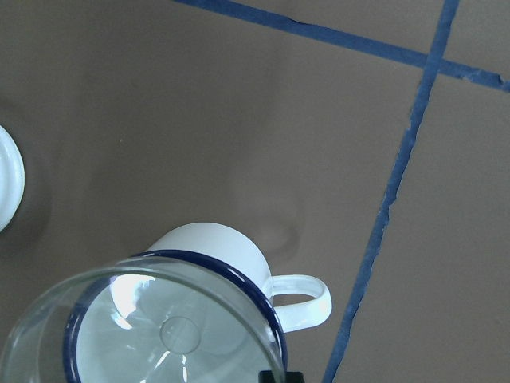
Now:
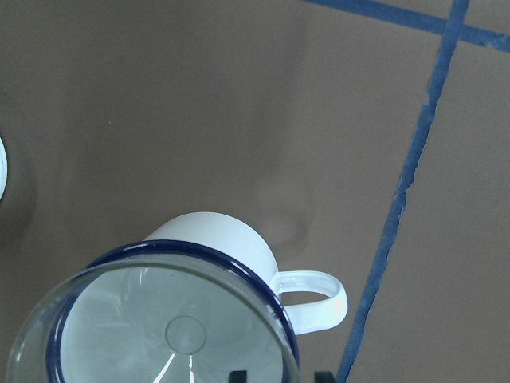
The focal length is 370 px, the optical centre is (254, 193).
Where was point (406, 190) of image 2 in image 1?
[389, 206]
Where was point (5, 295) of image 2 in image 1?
[19, 296]
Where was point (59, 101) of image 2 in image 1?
[74, 119]
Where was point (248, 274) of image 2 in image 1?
[243, 279]
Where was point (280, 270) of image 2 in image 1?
[272, 274]
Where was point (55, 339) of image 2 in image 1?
[72, 337]
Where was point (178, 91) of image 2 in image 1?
[184, 113]
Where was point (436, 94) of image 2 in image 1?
[417, 121]
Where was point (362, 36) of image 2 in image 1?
[351, 67]
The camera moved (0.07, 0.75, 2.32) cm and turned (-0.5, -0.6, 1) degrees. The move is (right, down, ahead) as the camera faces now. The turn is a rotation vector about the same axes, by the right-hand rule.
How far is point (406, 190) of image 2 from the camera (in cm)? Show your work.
Match in image 1: (389, 206)
Lens distortion: small
Corrected for the turn = (389, 206) rotated by (0.5, 0.6, -1) degrees = (394, 200)
Disparity in x = 394 - 406 = -12 px
Pixels from centre = 394 - 254 = 140 px
Depth = (focal length * move right - pixels from centre * move ahead) / disparity = (370 * 0.07 - 140 * 2.32) / (-12) = (25.9 - 324.8) / (-12) = -298.9 / (-12) = 24.9 cm
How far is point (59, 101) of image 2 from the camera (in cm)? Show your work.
Match in image 1: (74, 119)
Lens distortion: small
Corrected for the turn = (74, 119) rotated by (0.5, 0.6, -1) degrees = (77, 119)
Disparity in x = 77 - 59 = 18 px
Pixels from centre = 77 - 254 = -177 px
Depth = (focal length * move right - pixels from centre * move ahead) / disparity = (370 * 0.07 - (-177) * 2.32) / 18 = (25.9 - (-410.64)) / 18 = 436.54 / 18 = 24.3 cm
